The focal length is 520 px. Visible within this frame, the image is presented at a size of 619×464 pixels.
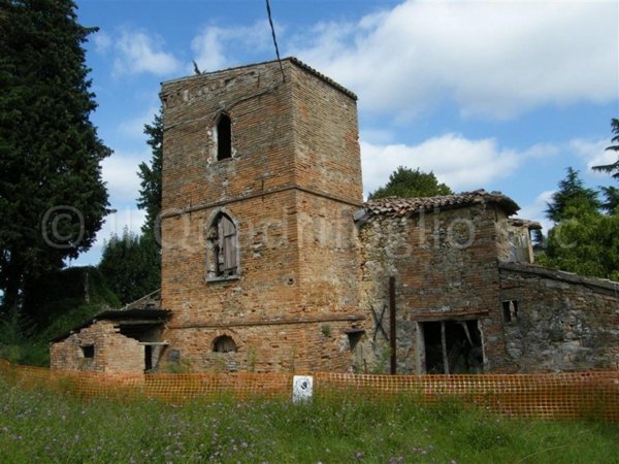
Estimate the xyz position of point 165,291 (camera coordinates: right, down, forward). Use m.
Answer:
(-3.81, 1.57, 13.82)

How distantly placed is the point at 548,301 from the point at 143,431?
822cm

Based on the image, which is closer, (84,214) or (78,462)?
(78,462)

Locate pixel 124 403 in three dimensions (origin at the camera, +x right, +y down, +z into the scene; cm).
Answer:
(-309, 287, 872)

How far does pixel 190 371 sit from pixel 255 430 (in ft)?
20.9

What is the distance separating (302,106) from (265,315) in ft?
16.7

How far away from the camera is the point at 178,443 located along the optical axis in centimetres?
582

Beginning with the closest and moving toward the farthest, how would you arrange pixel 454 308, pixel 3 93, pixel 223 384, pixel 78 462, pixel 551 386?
pixel 78 462 < pixel 551 386 < pixel 223 384 < pixel 454 308 < pixel 3 93

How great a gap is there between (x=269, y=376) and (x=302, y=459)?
9.39 ft

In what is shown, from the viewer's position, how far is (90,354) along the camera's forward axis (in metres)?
13.0

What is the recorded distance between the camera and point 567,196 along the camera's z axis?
103ft

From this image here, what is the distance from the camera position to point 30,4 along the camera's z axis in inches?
744

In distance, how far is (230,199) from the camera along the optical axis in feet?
42.7

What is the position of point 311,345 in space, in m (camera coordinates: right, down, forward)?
(0.03, 2.52, 11.52)

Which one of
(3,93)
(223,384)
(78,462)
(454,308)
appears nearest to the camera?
(78,462)

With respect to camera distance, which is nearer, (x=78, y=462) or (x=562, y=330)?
(x=78, y=462)

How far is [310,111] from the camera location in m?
13.0

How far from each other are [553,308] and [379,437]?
19.7 ft

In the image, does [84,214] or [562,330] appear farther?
[84,214]

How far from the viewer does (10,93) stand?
55.6 ft

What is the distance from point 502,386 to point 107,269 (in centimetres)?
2603

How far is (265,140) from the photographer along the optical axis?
12.7 meters

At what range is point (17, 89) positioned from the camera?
17109mm
